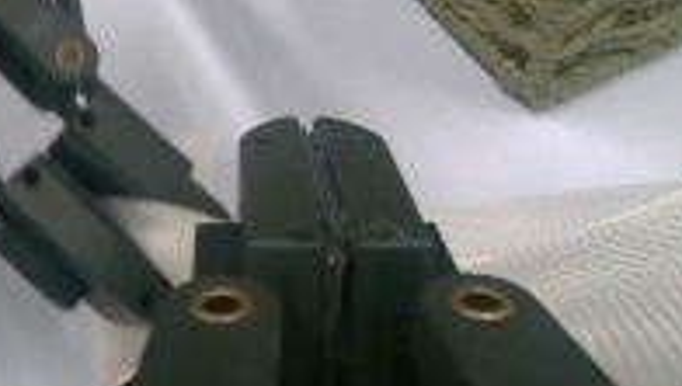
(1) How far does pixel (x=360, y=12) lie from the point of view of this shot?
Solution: Somewhere near 21.5 cm.
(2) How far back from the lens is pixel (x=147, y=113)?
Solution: 19.8 cm.
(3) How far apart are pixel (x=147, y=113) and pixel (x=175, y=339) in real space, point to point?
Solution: Somewhere around 14.3 cm.
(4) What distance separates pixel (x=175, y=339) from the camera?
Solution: The camera is 6.4 cm from pixel (x=175, y=339).
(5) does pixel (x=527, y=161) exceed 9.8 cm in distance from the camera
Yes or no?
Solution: Yes.
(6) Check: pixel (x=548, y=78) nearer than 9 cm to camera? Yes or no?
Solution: No.
